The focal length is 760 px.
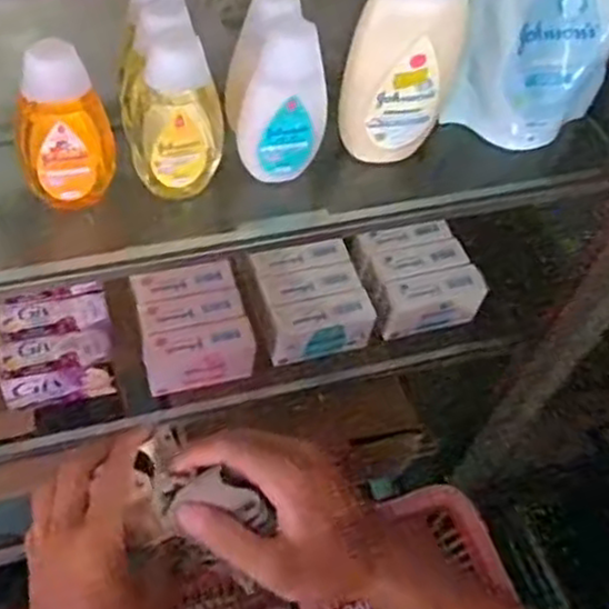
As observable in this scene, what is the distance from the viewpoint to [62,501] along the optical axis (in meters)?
0.449

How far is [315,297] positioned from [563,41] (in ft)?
0.965

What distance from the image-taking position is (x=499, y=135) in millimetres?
558

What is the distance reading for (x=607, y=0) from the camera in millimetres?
501

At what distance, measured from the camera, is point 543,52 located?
0.511m

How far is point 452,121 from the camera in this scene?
0.569 m

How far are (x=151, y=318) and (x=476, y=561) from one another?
0.312 meters

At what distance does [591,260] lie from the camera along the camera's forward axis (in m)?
0.700

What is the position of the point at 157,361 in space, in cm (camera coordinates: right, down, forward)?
(-13.0, 4.6, 65.1)

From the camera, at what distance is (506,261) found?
0.744 metres

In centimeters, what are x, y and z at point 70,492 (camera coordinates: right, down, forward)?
(-14.0, 10.9, 45.1)

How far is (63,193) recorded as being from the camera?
0.463 m

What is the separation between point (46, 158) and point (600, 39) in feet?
1.223

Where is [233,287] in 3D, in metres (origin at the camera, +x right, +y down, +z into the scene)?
(-0.066, -0.019, 0.673)

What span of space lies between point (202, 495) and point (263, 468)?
0.038 m

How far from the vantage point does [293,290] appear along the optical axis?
0.682 metres
